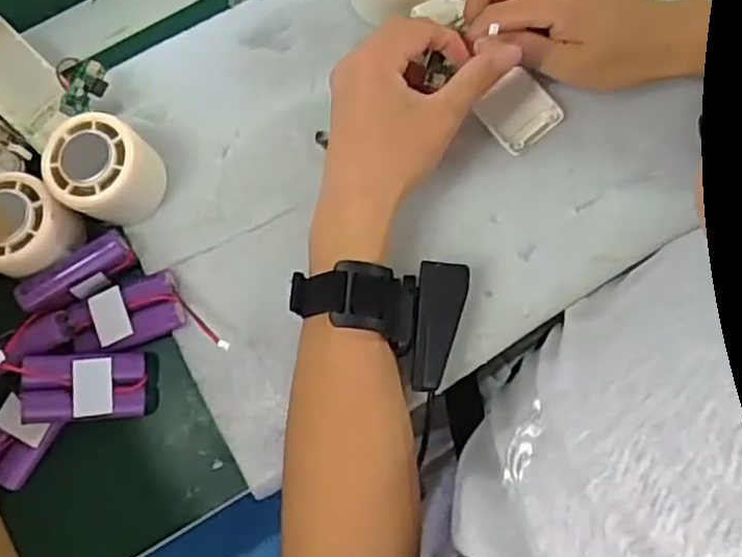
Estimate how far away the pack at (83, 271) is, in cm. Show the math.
Edge pixels: (20, 308), (129, 244)
True size ≈ 7.4 cm
Size in pixels = √((129 - 20)² + (308 - 244)²) = 126 px
Focal length ≈ 710 px
Depth = focal length × true size / size in pixels = 710 × 7.4 / 126 = 41.7 cm
